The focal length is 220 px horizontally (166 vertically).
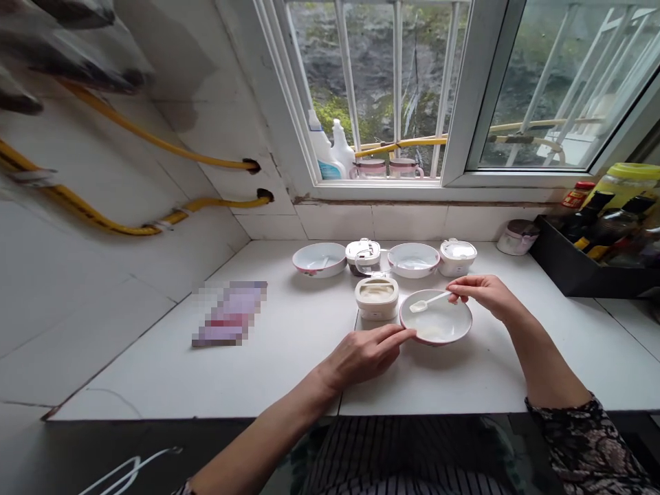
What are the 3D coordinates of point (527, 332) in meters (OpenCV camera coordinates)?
(0.248, 0.148, 0.214)

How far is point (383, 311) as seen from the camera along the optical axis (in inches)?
14.39

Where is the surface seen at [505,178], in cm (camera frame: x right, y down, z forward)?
(43.2, -23.8, 44.4)

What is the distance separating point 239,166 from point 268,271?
0.320 meters

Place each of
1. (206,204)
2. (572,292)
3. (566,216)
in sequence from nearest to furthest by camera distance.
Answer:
(572,292) < (566,216) < (206,204)

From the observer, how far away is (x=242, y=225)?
2.312ft

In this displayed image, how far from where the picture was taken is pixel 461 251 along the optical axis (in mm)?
397

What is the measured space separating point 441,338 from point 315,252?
377mm

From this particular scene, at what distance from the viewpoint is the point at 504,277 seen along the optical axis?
1.385 feet

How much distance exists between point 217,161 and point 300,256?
30.3 cm

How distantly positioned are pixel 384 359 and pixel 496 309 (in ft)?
0.582

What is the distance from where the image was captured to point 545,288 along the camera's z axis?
361 millimetres

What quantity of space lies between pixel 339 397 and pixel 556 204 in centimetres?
68.2

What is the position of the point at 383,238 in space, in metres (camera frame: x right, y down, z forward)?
(0.155, -0.035, 0.626)

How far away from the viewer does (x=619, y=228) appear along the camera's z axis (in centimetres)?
26.2

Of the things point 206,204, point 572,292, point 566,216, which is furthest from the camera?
point 206,204

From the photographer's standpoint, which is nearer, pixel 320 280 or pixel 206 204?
pixel 320 280

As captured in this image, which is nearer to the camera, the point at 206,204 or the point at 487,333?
the point at 487,333

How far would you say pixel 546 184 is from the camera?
40.8cm

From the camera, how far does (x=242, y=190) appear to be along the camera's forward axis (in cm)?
61.4

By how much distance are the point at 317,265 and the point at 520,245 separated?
1.656 feet

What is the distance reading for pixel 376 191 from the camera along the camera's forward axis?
54.5 centimetres
